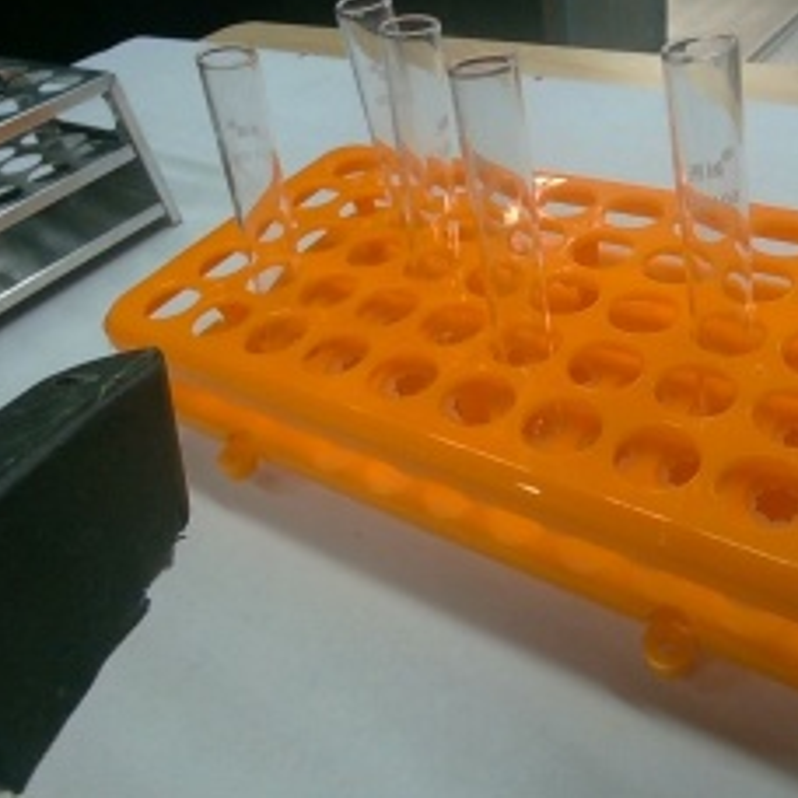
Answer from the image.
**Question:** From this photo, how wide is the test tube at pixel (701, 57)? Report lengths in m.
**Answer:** 0.014 m

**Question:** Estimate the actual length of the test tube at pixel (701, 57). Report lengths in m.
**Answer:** 0.072 m

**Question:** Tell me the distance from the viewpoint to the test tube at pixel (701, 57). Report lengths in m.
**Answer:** 0.145 m

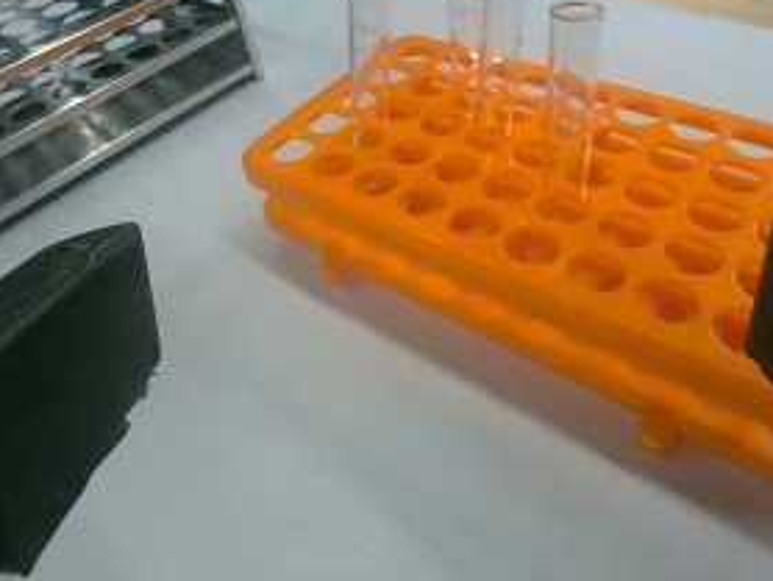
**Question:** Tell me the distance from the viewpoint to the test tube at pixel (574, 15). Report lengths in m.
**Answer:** 0.170 m

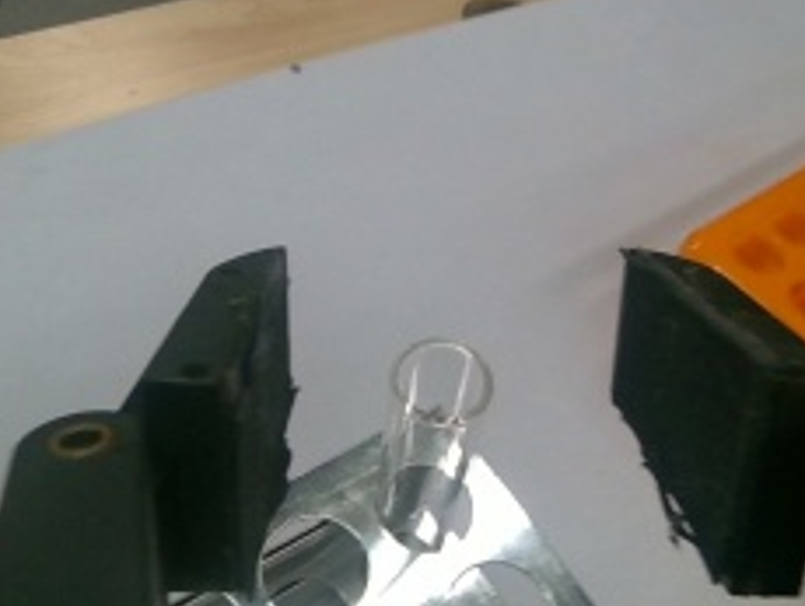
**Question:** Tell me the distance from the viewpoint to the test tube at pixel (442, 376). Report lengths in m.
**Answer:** 0.113 m

